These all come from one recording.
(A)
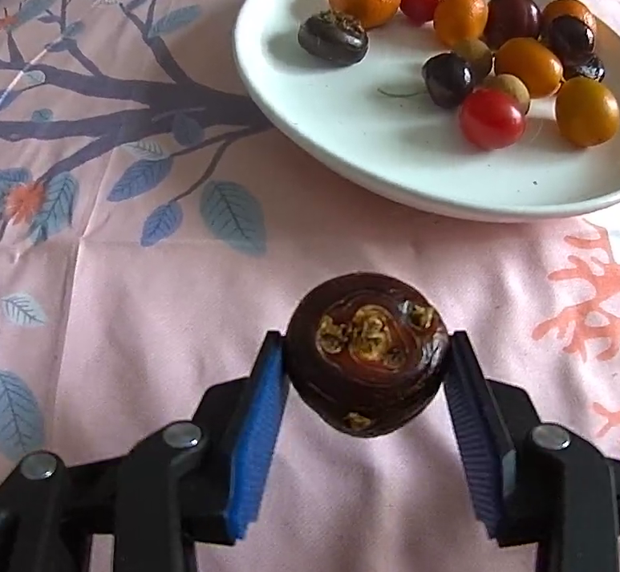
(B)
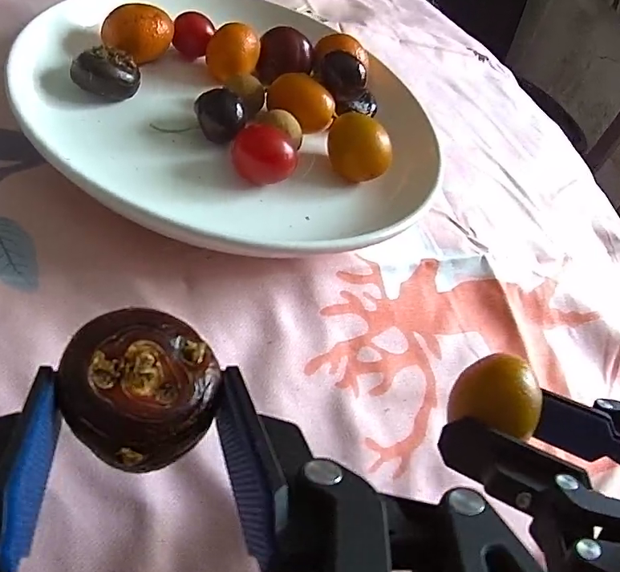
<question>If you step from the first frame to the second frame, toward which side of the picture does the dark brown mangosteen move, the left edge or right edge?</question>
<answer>Left edge.</answer>
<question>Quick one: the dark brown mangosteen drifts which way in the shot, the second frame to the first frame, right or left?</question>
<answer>Right.</answer>
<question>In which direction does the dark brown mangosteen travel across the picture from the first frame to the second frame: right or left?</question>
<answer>Left.</answer>
